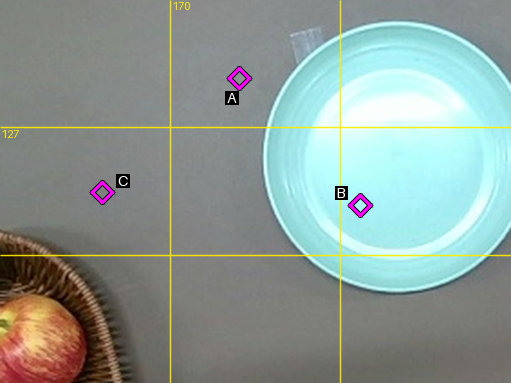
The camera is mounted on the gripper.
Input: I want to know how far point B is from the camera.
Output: 533 mm.
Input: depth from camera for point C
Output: 574 mm.
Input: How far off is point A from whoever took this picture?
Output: 557 mm.
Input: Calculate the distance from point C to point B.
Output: 202 mm.
